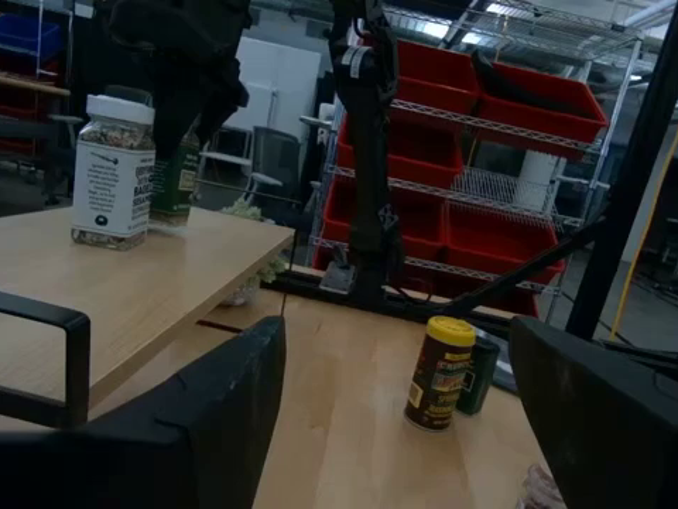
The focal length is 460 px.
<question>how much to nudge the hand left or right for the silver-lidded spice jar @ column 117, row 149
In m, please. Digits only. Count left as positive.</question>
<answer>0.181</answer>
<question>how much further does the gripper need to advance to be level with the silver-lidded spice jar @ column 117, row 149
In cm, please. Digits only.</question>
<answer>22.8</answer>
